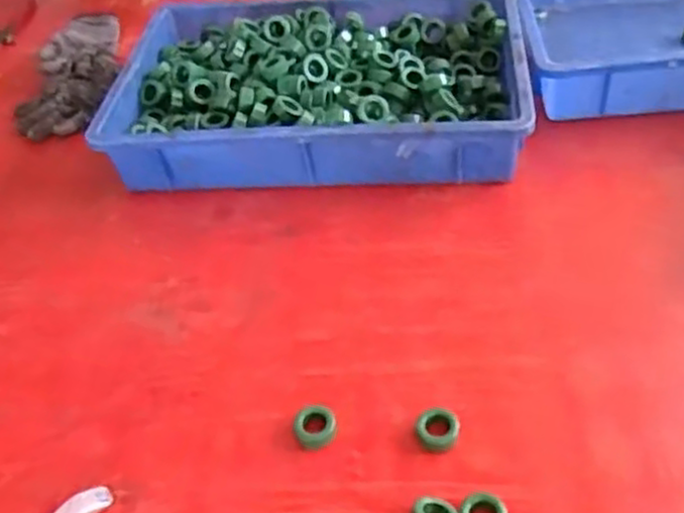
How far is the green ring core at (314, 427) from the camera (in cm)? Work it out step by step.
Opposite edges: (315, 404), (315, 450)
Physical size ≈ 3.4 cm
Apparent size = 450 − 404 = 46 px
Focal length ≈ 750 px
Depth = focal length × physical size / apparent size = 750 × 3.4 / 46 = 55.4 cm
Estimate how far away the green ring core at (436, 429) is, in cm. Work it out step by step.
Opposite edges: (413, 428), (459, 428)
Physical size ≈ 3.3 cm
Apparent size = 459 − 413 = 46 px
Depth = focal length × physical size / apparent size = 750 × 3.3 / 46 = 53.8 cm
